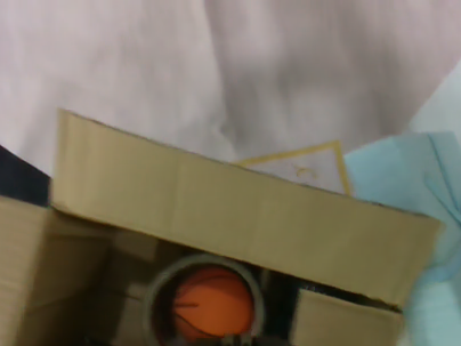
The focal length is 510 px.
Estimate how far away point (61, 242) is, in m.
0.31
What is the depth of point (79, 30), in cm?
43.4
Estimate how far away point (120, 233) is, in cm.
41.6
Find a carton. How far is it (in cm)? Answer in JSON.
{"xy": [32, 274], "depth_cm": 28.6}
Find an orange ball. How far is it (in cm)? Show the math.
Location: (212, 302)
Opposite edges: (173, 309), (251, 295)
Apparent size = √((251 - 173)² + (309 - 295)²) = 79 px
Actual size ≈ 5.6 cm
Distance = focal length · actual size / apparent size = 510 · 5.6 / 79 = 36.2 cm
